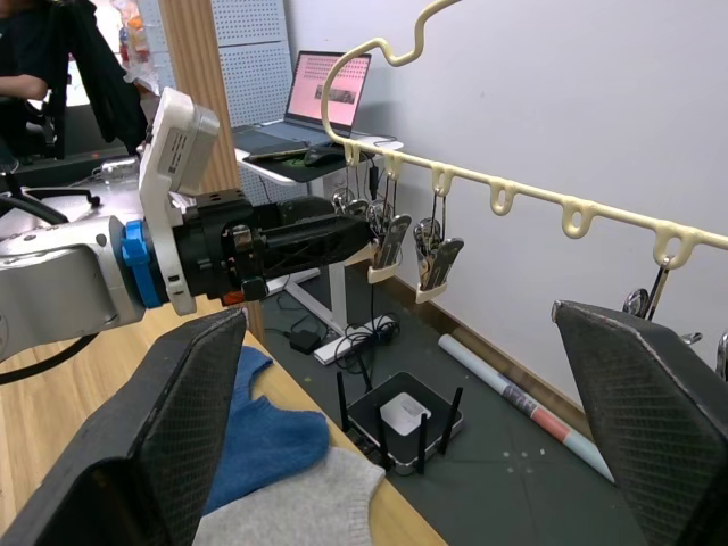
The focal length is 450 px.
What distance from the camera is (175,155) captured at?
0.682 ft

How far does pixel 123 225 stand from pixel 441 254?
0.178 metres

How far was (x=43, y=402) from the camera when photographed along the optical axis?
450 mm

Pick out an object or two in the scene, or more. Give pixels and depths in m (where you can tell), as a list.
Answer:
- laptop (346, 83)
- small black router (400, 420): 1.196 m

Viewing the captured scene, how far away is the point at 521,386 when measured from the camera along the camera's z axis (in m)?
1.311

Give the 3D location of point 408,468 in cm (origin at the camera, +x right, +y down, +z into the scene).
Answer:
(11.1, 49.0, 108.4)

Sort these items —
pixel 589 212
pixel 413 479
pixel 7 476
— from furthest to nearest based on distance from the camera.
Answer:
pixel 413 479, pixel 7 476, pixel 589 212

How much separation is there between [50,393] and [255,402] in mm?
228

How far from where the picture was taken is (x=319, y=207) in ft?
0.854

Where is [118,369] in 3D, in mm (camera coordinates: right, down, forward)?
(-271, 111, 485)

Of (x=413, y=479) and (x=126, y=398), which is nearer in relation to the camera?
(x=126, y=398)

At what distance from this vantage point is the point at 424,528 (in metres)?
0.336

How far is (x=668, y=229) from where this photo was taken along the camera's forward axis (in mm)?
180

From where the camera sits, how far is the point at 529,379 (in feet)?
4.196

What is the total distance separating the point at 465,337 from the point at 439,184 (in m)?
1.262

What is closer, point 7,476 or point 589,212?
point 589,212

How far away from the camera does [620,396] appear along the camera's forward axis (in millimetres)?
79
